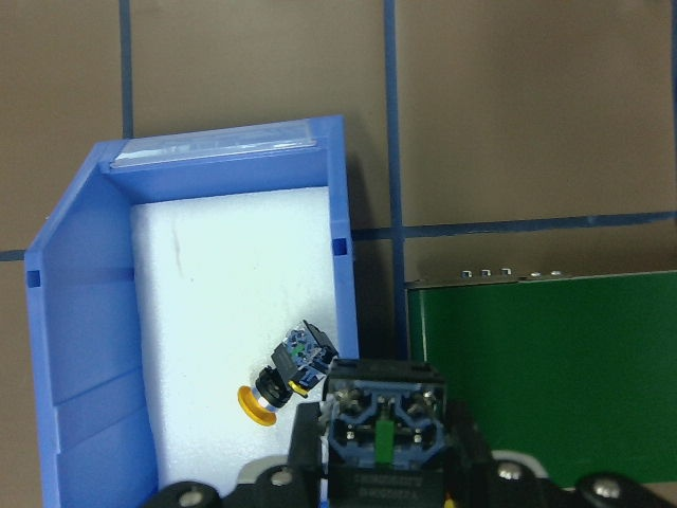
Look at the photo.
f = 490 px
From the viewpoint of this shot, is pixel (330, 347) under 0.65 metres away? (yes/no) yes
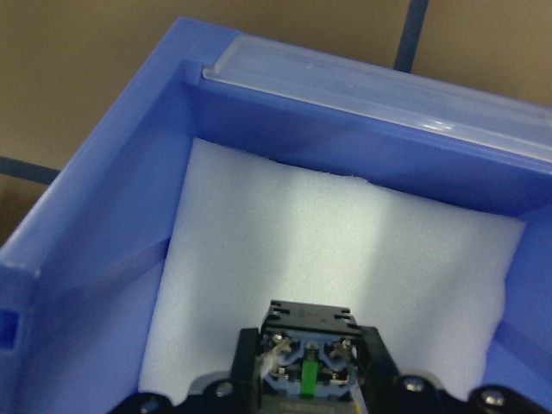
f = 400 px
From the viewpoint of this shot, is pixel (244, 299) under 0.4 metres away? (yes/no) yes
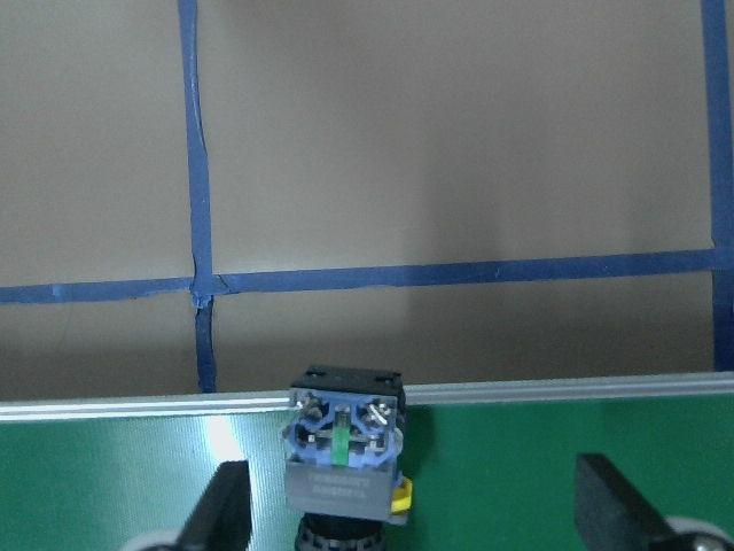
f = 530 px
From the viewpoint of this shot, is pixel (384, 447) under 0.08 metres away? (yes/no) no
